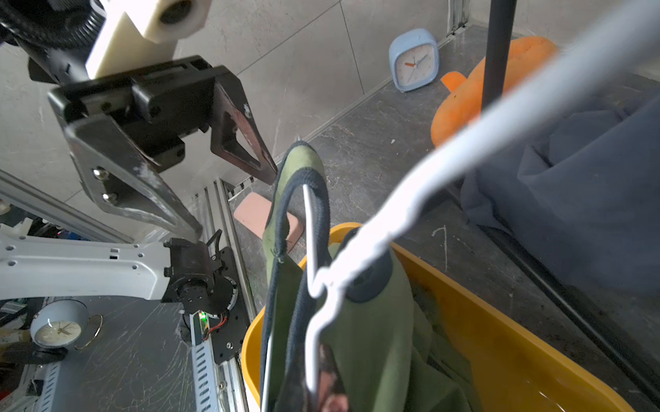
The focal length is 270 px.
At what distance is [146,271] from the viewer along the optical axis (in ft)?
1.108

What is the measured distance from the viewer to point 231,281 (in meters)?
0.485

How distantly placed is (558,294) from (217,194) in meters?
0.651

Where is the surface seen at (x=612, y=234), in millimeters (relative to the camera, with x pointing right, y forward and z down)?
(182, 180, 17)

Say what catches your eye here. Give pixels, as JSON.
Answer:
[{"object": "white hanger", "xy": [526, 104]}]

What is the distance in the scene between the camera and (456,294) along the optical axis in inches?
12.02

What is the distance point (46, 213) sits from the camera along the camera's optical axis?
1.744 ft

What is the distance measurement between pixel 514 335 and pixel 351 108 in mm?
526

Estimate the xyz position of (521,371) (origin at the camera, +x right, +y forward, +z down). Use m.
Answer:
(0.201, 0.291, 0.163)

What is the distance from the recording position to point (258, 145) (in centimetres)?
19.9

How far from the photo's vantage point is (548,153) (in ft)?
1.022

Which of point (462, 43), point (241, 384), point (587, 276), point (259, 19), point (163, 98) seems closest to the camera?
point (241, 384)

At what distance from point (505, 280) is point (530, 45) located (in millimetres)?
330

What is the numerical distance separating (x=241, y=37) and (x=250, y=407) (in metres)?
0.600

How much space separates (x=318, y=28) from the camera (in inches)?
22.18

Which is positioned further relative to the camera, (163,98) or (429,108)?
(429,108)

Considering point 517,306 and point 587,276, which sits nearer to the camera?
point 587,276

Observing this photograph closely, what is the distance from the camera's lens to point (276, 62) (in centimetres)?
56.9
